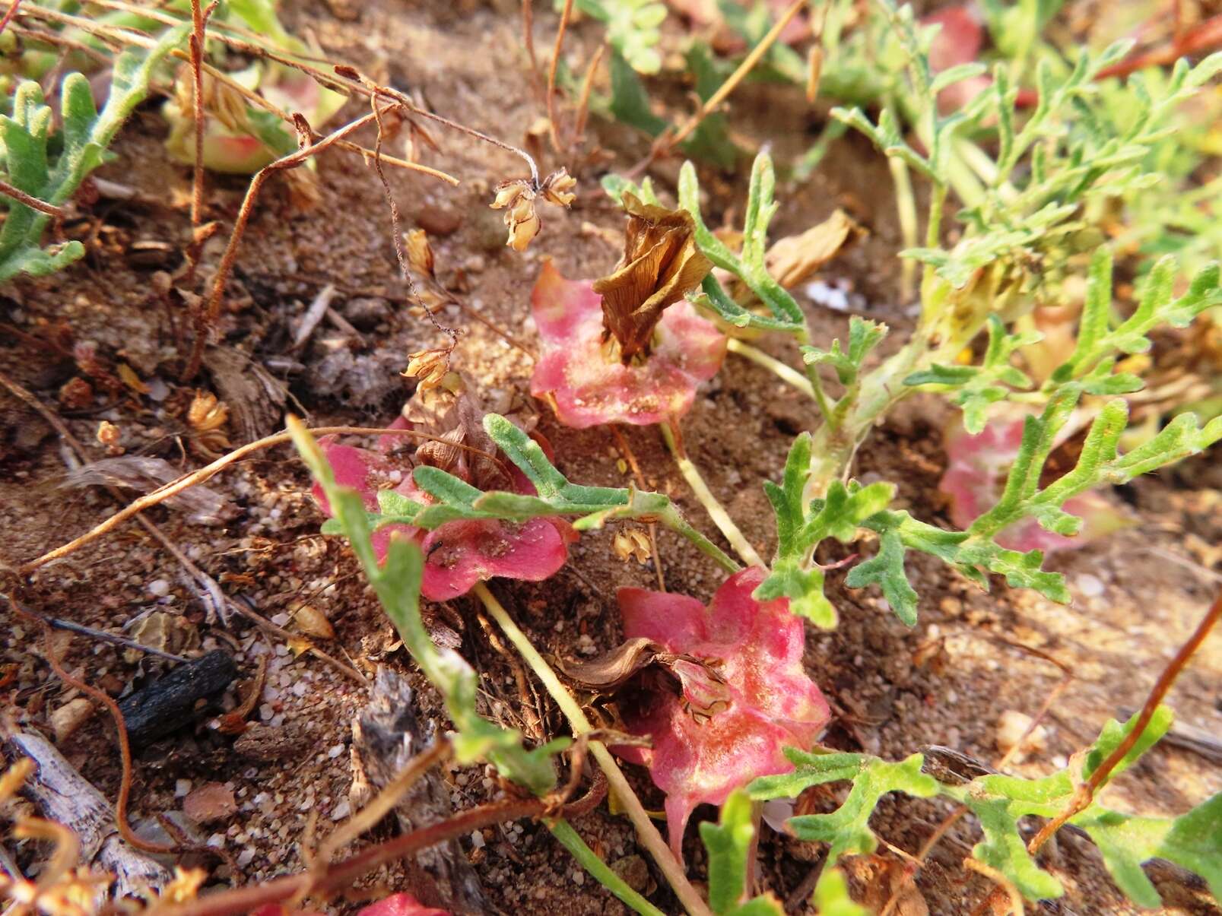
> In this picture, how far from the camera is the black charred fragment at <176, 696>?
5 inches
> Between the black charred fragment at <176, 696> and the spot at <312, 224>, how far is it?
3 inches
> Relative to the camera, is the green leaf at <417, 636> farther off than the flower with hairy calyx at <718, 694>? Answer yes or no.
no
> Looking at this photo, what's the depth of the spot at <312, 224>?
7 inches
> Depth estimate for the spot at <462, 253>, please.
7 inches
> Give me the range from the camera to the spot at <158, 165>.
7 inches
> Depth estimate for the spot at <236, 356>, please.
6 inches
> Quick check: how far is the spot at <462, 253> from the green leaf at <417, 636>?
3 inches
